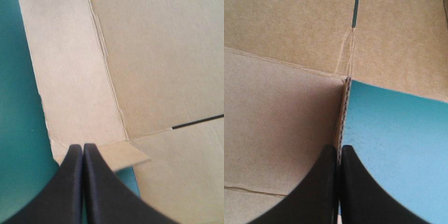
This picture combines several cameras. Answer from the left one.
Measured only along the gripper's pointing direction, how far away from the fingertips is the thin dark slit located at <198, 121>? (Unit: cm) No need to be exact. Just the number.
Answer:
17
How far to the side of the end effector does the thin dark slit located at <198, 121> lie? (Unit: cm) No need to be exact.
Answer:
15 to the right
